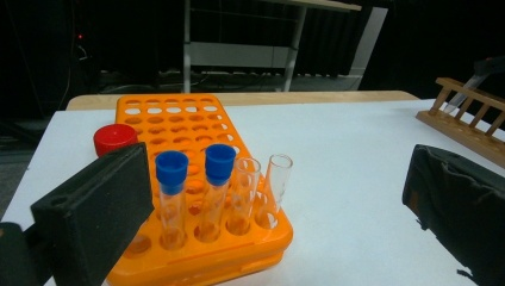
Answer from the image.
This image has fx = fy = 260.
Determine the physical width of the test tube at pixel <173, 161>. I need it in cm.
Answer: My estimate is 1.3 cm.
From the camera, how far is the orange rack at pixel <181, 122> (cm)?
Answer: Close to 29.2 cm.
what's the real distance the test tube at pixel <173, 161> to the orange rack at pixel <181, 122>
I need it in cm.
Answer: It comes to 16.7 cm.
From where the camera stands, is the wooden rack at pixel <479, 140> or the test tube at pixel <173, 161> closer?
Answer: The test tube is closest.
